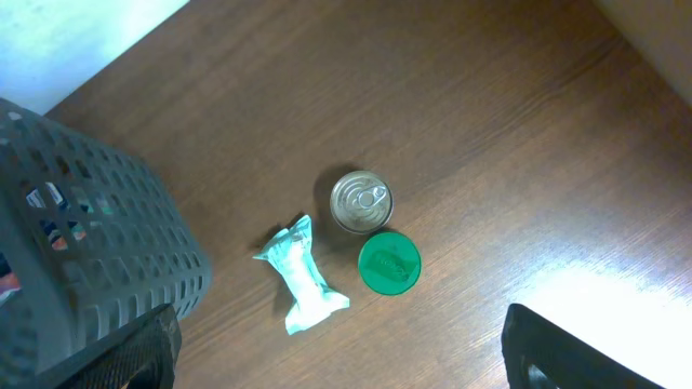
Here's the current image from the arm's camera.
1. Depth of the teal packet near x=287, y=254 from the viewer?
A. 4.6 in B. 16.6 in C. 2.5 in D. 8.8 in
B. 16.6 in
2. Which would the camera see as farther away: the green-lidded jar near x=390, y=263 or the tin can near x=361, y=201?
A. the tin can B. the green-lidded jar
A. the tin can
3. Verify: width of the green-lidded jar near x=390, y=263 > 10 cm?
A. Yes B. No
B. No
